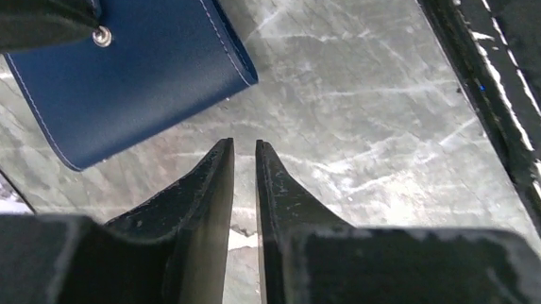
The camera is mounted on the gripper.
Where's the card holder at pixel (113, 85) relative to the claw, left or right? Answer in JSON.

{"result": "left"}

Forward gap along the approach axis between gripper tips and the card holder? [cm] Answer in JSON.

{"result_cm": 4}

